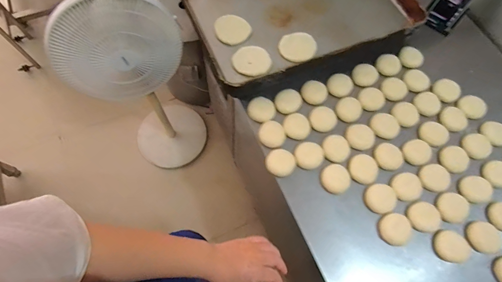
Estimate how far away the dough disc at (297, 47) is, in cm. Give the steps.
Opposite edges: (277, 47), (317, 47)
Physical size ≈ 10.6 cm
Apparent size = 317 - 277 = 40 px
Focal length ≈ 290 px
Distance = focal length * physical size / apparent size = 290 * 10.6 / 40 = 76.8 cm
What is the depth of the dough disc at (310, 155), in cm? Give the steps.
Opposite edges: (294, 154), (323, 154)
Physical size ≈ 7.1 cm
Apparent size = 323 - 294 = 29 px
Distance = focal length * physical size / apparent size = 290 * 7.1 / 29 = 71.0 cm
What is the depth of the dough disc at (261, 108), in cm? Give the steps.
Opposite edges: (246, 110), (276, 110)
Physical size ≈ 7.4 cm
Apparent size = 276 - 246 = 30 px
Distance = focal length * physical size / apparent size = 290 * 7.4 / 30 = 71.5 cm
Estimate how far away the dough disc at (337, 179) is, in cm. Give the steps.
Opposite edges: (320, 179), (351, 179)
Physical size ≈ 7.2 cm
Apparent size = 351 - 320 = 31 px
Distance = focal length * physical size / apparent size = 290 * 7.2 / 31 = 67.4 cm
